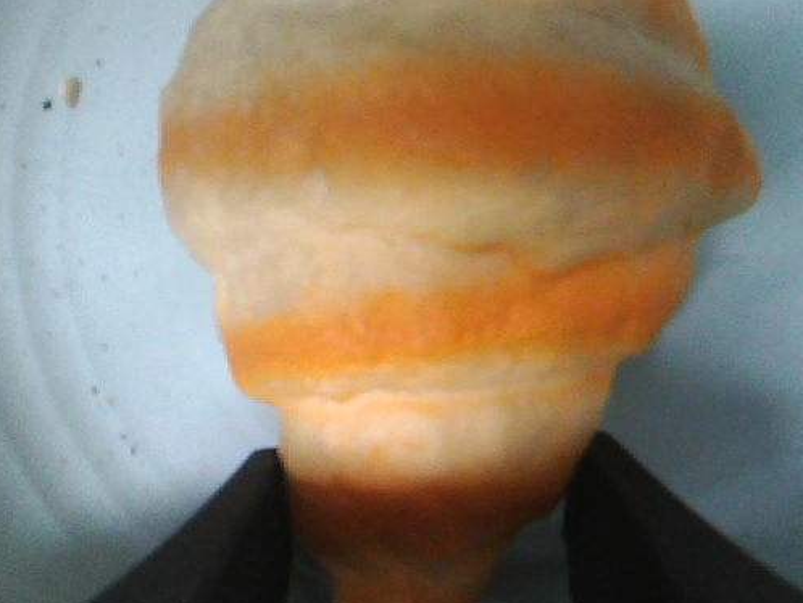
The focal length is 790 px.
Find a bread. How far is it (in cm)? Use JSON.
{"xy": [455, 150], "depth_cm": 8.0}
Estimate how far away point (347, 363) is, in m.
0.09
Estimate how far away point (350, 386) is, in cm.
9.0
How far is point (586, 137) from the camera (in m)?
0.08
